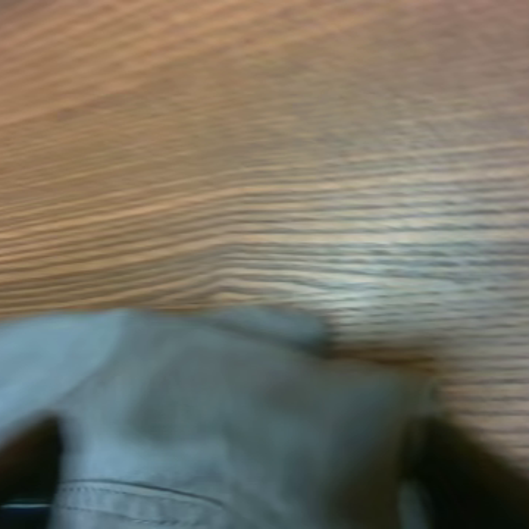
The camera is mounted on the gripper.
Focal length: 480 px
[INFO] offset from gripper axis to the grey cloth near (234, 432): left: 3 millimeters and down: 55 millimeters
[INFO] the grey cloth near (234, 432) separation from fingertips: 80 millimeters
